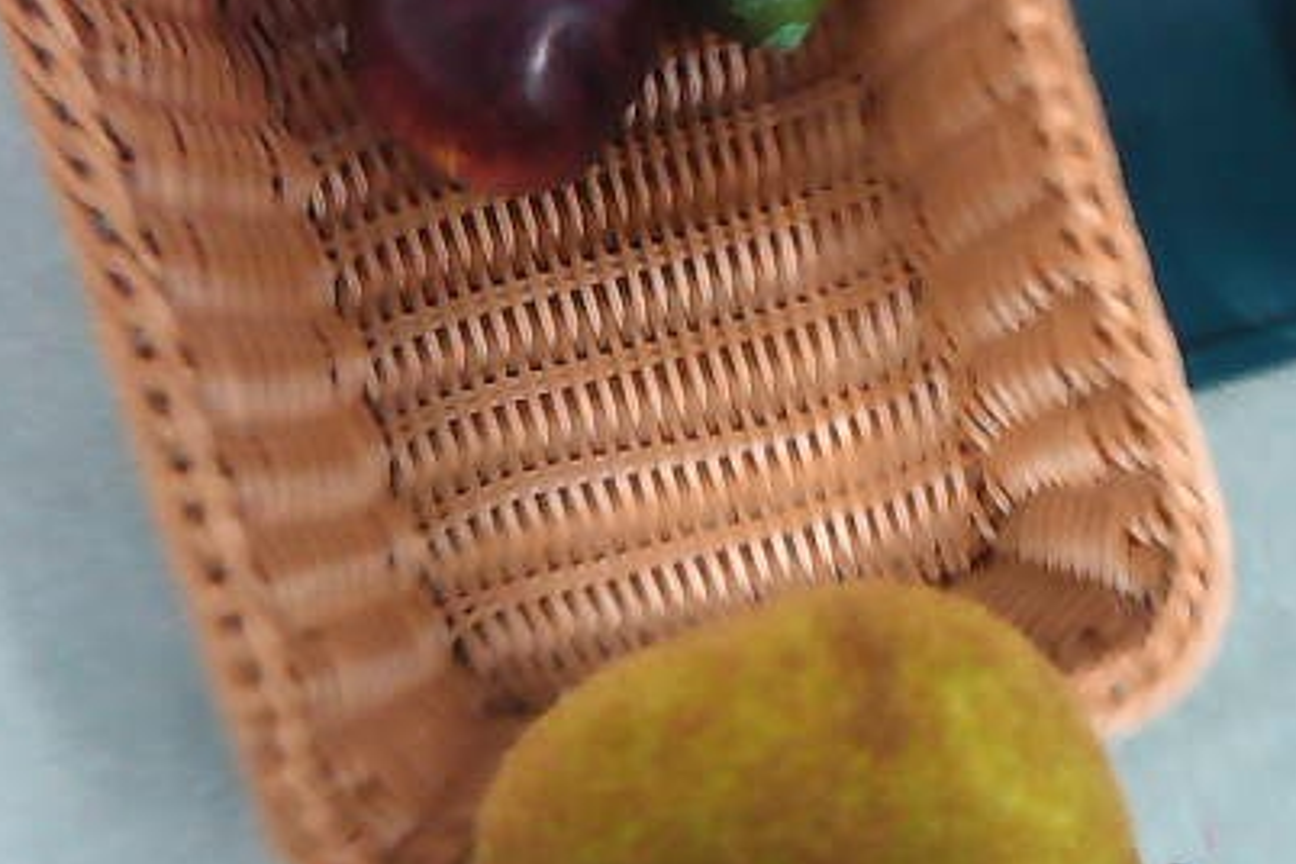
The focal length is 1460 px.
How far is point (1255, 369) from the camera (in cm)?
36.0
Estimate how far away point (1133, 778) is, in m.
0.36
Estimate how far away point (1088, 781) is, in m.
0.12
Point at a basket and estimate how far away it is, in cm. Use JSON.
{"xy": [839, 330], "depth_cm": 34.1}
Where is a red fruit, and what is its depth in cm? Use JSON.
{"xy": [501, 24], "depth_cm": 27.7}
